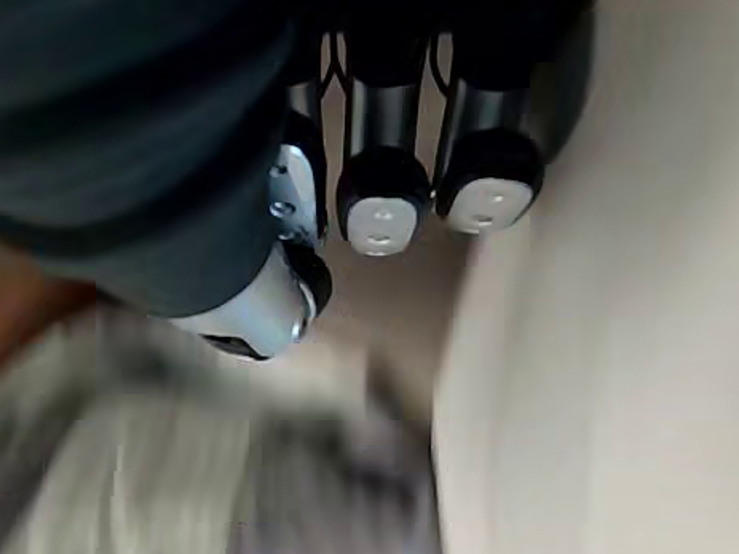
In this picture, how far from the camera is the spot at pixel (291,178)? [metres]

0.101

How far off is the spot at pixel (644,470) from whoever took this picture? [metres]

0.081

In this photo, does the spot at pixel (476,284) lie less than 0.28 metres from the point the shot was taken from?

Yes

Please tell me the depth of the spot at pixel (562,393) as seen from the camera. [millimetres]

114

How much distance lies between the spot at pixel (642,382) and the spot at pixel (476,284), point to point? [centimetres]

10.1

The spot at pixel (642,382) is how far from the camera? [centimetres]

7.2

